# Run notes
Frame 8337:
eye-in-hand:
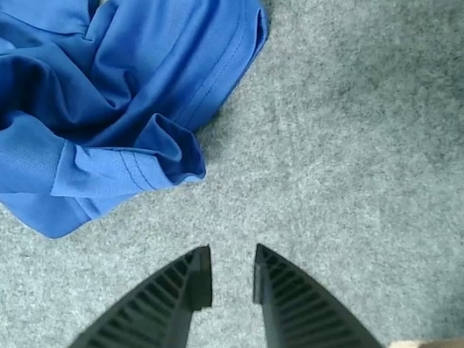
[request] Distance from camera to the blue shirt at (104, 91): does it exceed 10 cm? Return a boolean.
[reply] true
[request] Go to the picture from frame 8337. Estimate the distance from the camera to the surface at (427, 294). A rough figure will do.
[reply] about 23 cm
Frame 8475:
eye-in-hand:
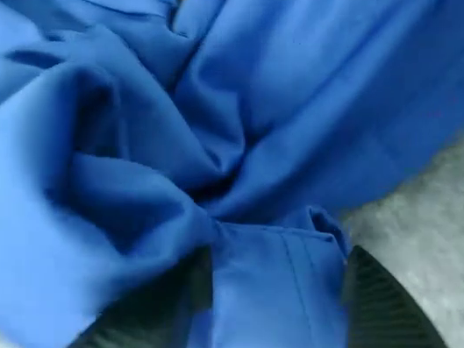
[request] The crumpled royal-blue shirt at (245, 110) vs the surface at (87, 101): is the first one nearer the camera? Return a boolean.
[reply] false
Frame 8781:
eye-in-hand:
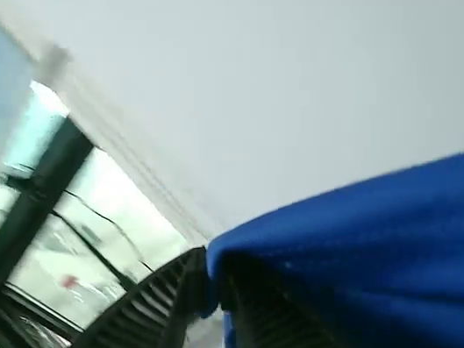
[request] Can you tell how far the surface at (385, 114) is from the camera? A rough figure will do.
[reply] about 48 cm
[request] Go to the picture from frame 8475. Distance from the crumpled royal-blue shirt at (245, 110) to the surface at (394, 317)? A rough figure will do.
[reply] about 8 cm
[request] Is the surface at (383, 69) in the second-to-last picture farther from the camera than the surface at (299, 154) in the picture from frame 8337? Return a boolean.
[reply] false
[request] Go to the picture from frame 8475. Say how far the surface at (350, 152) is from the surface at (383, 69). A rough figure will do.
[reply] about 3 cm
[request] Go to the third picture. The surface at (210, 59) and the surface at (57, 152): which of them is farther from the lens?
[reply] the surface at (57, 152)
